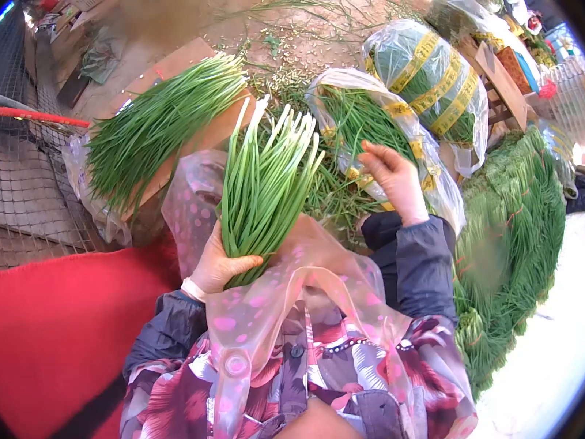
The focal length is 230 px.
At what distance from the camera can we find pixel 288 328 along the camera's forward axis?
206 mm

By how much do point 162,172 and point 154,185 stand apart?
1.55 inches

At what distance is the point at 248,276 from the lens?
1.113ft

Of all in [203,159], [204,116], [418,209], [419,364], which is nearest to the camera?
[419,364]

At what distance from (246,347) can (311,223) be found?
1.023ft

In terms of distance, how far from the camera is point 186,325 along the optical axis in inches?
10.59

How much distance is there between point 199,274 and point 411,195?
1.051 feet

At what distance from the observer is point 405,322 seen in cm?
23.9

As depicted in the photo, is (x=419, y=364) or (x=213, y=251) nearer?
(x=419, y=364)

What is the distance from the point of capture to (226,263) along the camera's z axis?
30.2 cm

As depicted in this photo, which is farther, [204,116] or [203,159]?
[204,116]

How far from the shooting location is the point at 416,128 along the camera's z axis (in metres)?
0.613

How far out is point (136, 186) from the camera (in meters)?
0.448

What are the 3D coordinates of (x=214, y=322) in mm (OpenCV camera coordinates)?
(-76, 102, 195)

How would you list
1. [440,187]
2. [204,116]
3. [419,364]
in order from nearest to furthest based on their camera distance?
[419,364]
[204,116]
[440,187]

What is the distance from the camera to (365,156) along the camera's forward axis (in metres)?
0.327

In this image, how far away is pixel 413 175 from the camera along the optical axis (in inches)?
11.46

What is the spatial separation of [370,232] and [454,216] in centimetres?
25.6

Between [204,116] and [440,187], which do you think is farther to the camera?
[440,187]

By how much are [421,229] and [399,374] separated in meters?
0.203

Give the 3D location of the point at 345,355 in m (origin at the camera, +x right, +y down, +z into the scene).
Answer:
(0.053, 0.132, 0.185)

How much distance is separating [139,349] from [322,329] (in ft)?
0.894

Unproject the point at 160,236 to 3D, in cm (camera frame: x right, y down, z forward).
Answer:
(-47.0, 6.2, 70.6)
